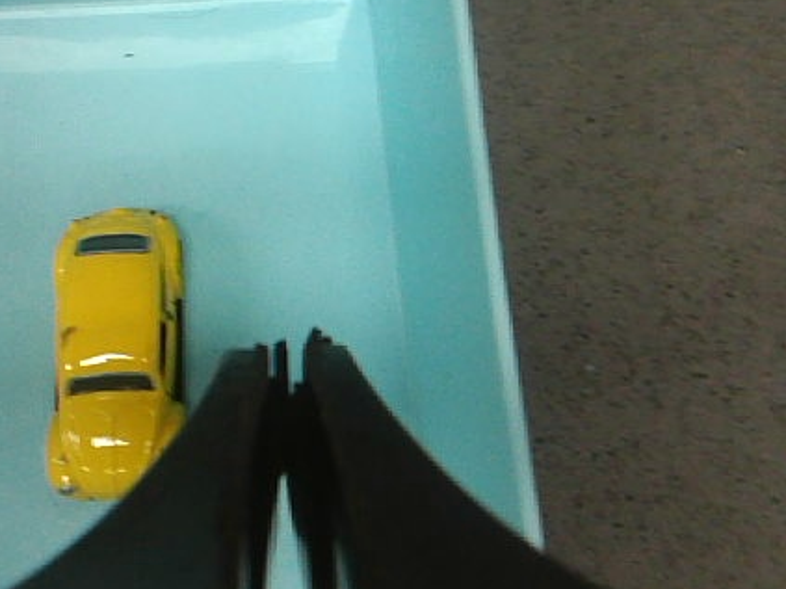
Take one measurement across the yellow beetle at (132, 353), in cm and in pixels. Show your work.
True span ≈ 4.4 cm
Opposite edges: (56, 350), (181, 356)
Apparent span = √((181 - 56)² + (356 - 350)²) = 125 px
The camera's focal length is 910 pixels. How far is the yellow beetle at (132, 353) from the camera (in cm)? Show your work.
Distance = focal length × true span / apparent span = 910 × 4.4 / 125 = 32.0 cm
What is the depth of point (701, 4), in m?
0.41
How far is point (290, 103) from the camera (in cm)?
38.0
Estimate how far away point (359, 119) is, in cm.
37.9
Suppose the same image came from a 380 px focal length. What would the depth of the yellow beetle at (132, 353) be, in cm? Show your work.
Distance = focal length × true span / apparent span = 380 × 4.4 / 125 = 13.4 cm
